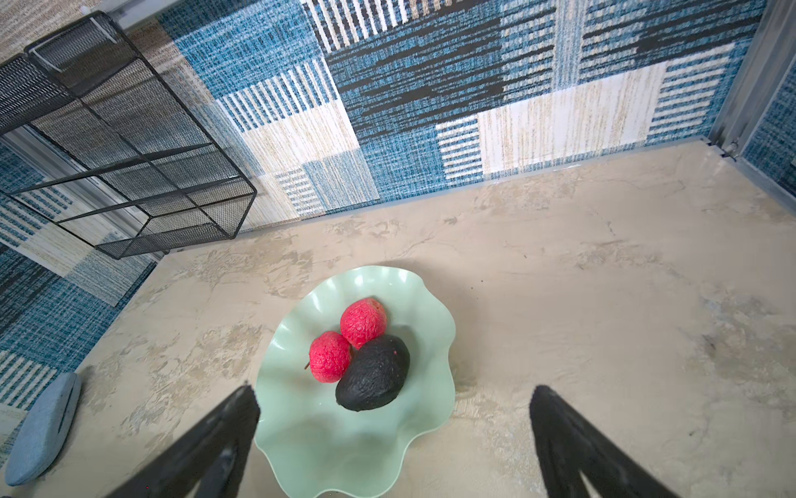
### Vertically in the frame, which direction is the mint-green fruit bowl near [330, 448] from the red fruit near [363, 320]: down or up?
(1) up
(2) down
(2)

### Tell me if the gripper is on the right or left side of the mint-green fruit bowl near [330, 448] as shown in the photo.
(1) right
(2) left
(1)

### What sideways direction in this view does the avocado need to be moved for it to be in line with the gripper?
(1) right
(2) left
(1)

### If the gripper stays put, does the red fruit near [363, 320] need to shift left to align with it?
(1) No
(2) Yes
(1)

